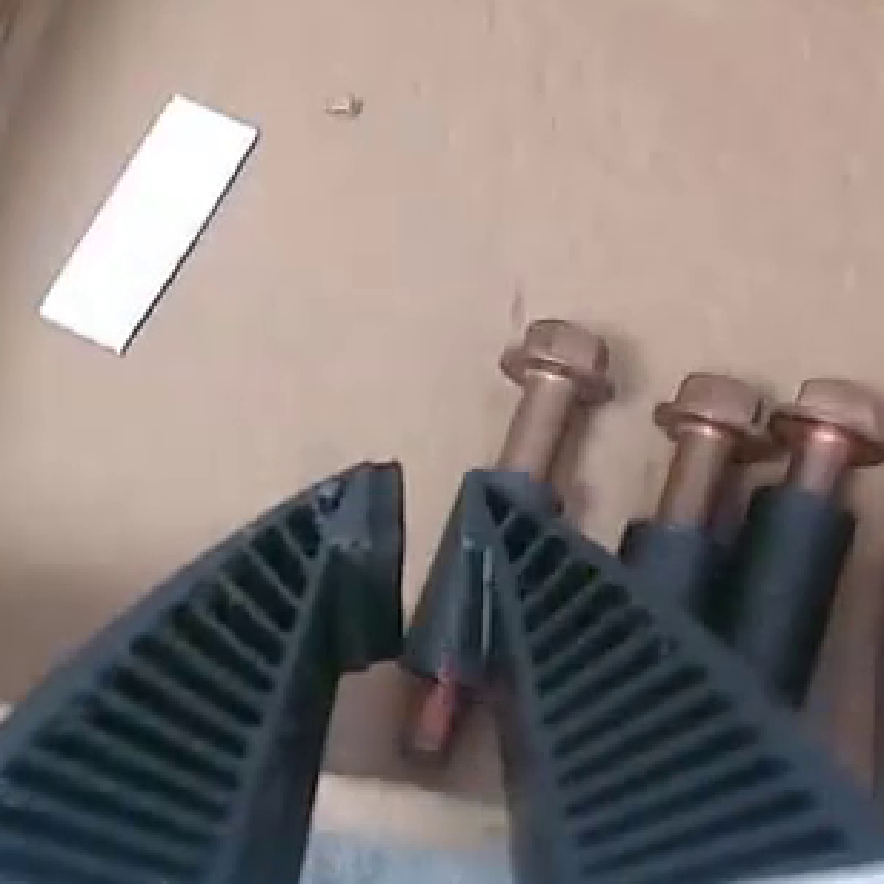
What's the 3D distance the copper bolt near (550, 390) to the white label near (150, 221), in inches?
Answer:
Around 3.2 inches
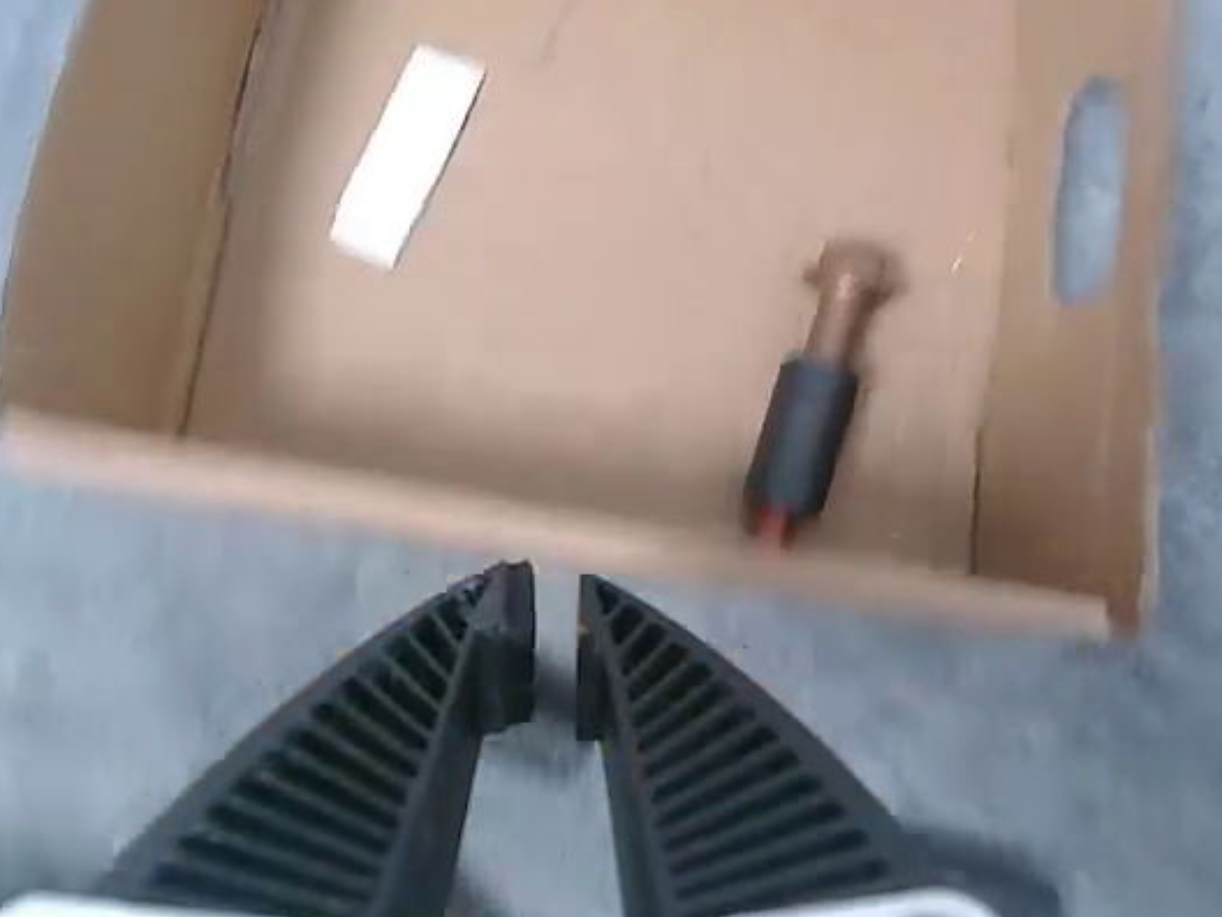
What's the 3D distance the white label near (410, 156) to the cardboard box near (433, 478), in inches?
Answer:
Around 3.1 inches
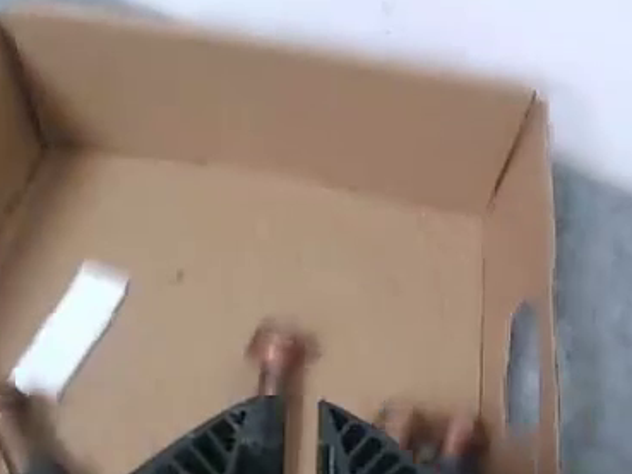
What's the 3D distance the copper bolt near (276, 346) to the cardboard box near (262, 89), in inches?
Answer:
Around 3.7 inches
